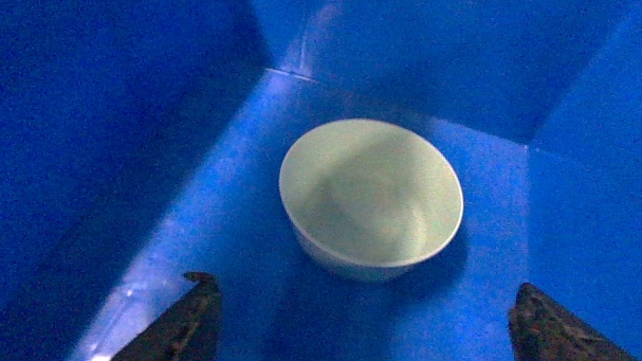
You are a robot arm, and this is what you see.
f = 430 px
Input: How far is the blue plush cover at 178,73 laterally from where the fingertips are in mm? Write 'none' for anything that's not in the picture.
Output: none
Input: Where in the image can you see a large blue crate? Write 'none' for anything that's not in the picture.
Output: 108,93
